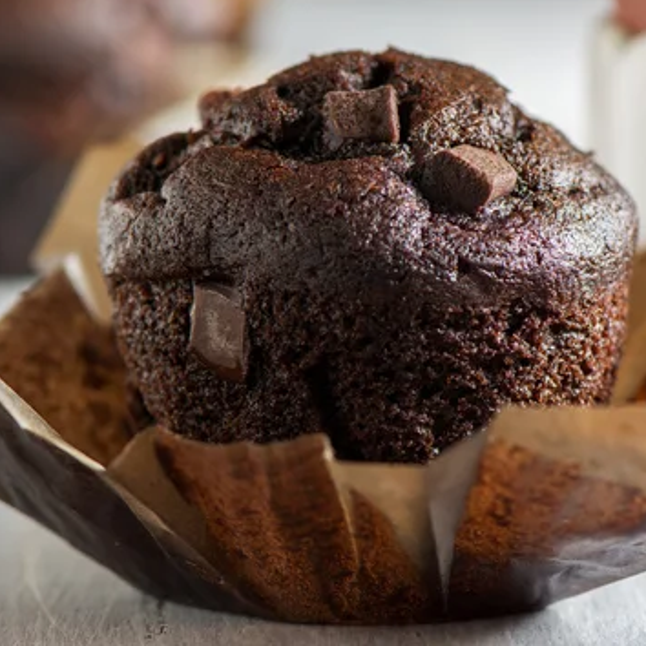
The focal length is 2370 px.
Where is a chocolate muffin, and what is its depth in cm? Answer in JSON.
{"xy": [365, 261], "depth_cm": 31.3}
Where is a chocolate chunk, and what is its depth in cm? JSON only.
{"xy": [468, 177], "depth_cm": 31.9}
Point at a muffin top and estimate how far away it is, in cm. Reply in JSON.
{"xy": [371, 192], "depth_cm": 31.6}
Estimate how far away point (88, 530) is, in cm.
32.8
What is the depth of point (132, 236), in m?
0.334
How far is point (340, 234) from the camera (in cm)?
31.3
